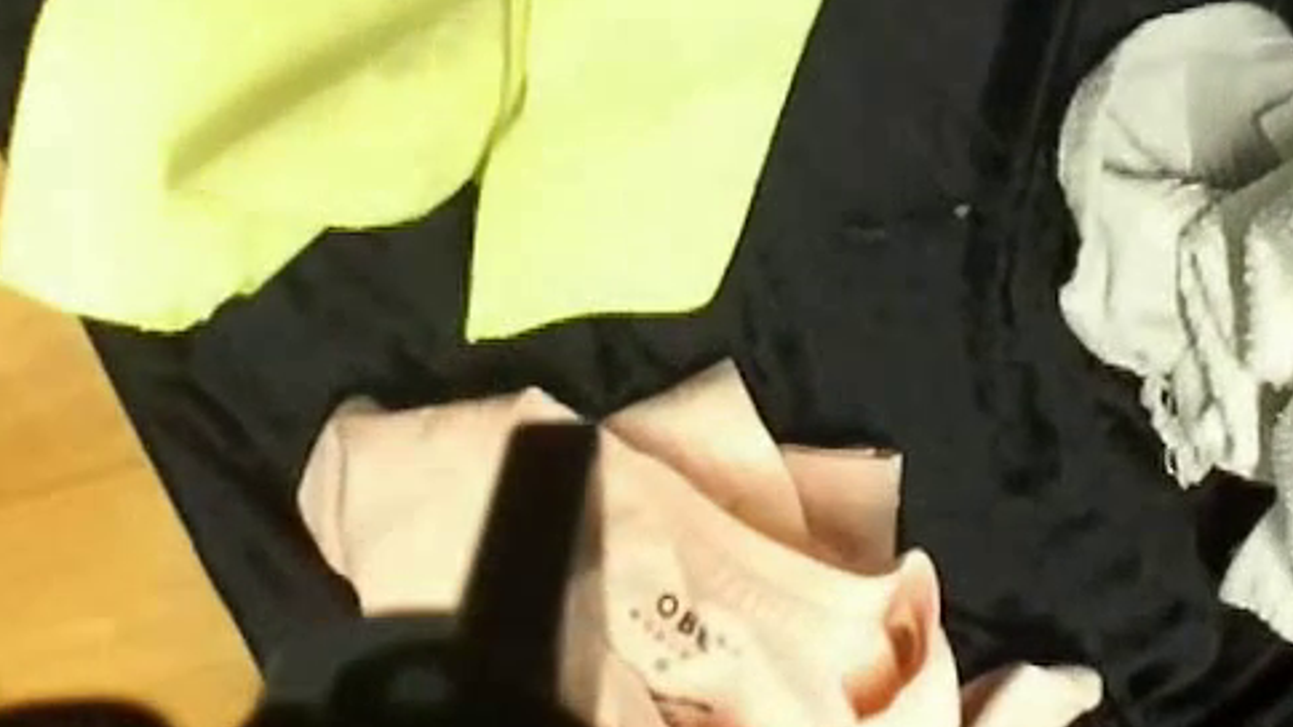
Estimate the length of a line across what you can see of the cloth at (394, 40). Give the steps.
Real size ≈ 20.4 cm
Edge pixels: (35, 29), (796, 54)
Size in pixels = √((796 - 35)² + (54 - 29)²) = 761 px
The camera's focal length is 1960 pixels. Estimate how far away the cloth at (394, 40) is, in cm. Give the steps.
Distance = focal length × real size / size in pixels = 1960 × 20.4 / 761 = 52.5 cm
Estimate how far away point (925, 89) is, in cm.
57.9
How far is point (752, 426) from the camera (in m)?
0.60
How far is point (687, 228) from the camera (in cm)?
56.3
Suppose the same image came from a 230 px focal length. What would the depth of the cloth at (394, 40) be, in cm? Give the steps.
Distance = focal length × real size / size in pixels = 230 × 20.4 / 761 = 6.2 cm
